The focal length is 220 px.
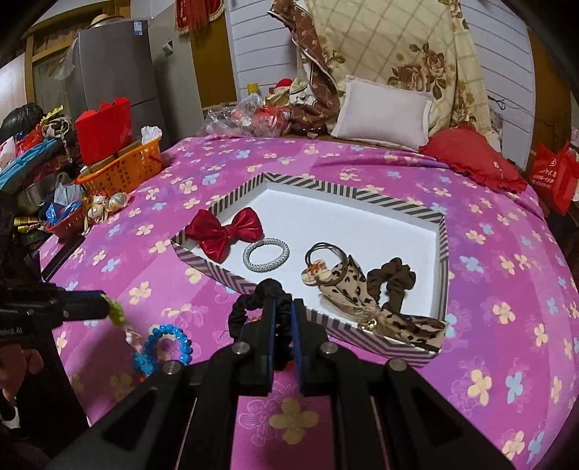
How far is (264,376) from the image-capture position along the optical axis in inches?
2.61

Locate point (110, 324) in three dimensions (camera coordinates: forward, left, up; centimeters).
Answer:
(21.3, 21.9, -10.0)

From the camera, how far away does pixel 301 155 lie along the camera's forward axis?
1.790 feet

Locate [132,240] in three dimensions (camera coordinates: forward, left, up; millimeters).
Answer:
(352, 276, 14)

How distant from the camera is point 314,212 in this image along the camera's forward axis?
1.125 ft

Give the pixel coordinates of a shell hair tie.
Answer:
[318, 269]

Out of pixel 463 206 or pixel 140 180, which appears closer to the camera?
pixel 463 206

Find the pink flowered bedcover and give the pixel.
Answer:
(489,289)

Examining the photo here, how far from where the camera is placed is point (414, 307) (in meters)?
0.20

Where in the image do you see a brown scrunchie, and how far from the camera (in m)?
(393, 280), 0.195 m

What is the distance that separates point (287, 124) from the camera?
0.89 m

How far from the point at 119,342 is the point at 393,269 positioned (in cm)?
32.9

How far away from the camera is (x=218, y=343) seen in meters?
0.20

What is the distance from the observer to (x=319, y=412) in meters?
0.14

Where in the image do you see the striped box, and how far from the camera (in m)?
(362,197), 0.323 m

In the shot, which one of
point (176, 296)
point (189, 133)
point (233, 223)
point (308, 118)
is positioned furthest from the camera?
point (189, 133)

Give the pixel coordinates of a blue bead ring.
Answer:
(167, 342)

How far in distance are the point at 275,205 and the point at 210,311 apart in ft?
0.70

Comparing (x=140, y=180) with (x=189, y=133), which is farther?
(x=189, y=133)

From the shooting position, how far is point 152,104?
1.08 m

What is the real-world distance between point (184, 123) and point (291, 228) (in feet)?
5.56

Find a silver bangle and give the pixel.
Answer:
[267,254]

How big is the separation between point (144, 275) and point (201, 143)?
2.339 feet
